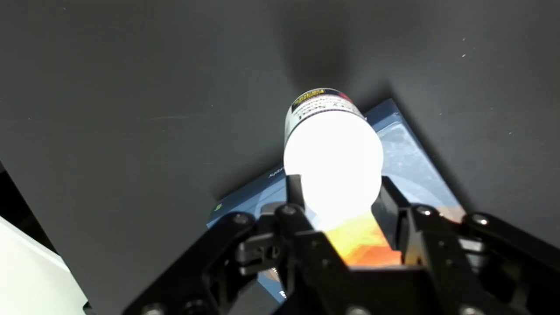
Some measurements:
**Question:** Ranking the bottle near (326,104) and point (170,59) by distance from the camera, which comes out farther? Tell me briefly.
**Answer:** Of the bottle near (326,104) and point (170,59), the camera is farther from point (170,59).

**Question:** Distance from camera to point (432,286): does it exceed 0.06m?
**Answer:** yes

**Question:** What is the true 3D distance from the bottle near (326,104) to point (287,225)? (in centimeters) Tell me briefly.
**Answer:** The vector from the bottle near (326,104) to point (287,225) has a length of 8.9cm.

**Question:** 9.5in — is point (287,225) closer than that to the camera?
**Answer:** yes

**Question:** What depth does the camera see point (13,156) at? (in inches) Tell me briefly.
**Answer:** From the lens, point (13,156) is about 17.0in away.

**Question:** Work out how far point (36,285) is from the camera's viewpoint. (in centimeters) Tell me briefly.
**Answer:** Point (36,285) has a depth from the camera of 97.0cm.

